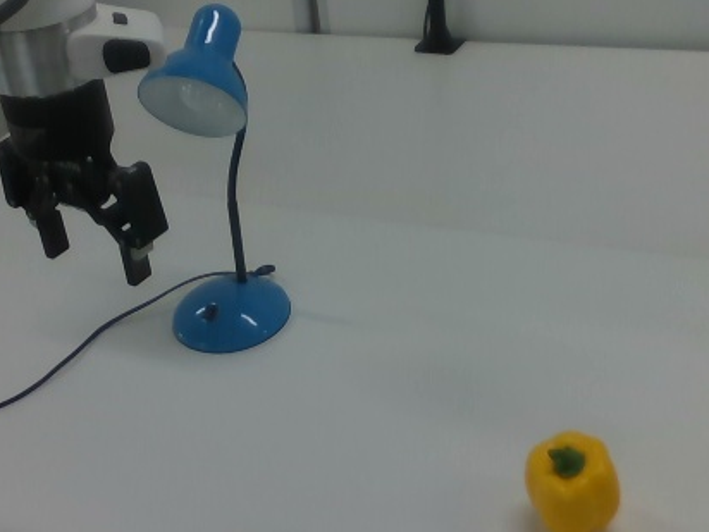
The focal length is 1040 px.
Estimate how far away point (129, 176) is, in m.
0.756
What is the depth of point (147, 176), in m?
0.768
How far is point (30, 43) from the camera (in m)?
0.698
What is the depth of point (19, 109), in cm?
73.4
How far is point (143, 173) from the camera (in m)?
0.765
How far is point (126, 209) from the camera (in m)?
0.766
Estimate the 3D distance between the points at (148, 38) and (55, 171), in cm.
13.7
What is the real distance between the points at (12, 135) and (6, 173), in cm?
8.1
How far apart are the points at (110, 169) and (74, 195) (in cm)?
3.6
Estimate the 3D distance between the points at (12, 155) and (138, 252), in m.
0.129
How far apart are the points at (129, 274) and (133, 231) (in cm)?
4.8
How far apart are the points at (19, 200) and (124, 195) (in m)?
0.131
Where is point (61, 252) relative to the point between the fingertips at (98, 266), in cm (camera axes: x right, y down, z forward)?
-3.6, -1.1, 2.2
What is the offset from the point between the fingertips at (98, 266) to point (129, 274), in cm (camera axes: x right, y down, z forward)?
3.2, 0.6, -3.9
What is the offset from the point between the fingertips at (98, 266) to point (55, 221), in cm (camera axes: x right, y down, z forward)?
-3.7, -3.7, 0.9
